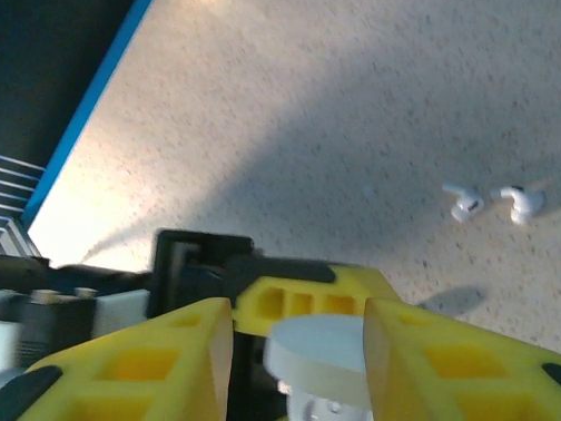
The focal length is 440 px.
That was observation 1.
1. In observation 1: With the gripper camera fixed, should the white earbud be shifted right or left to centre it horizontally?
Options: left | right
left
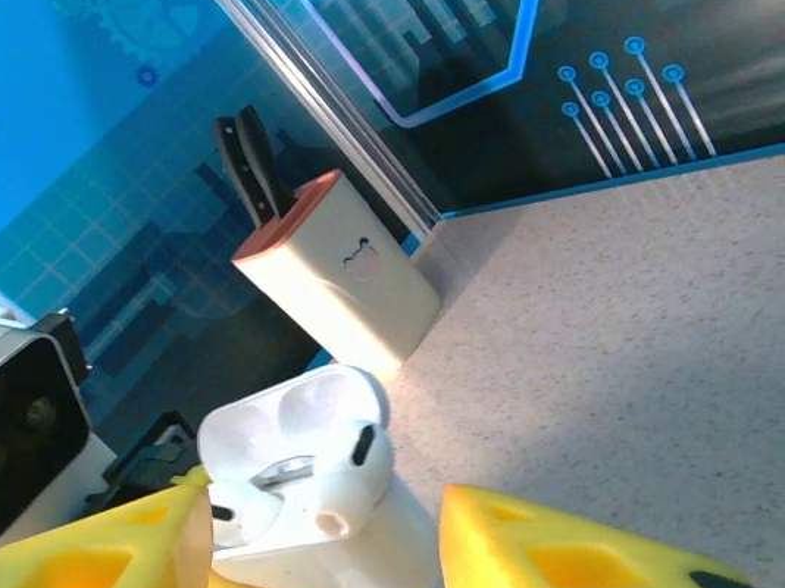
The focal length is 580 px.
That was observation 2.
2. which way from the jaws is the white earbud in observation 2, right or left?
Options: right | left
left
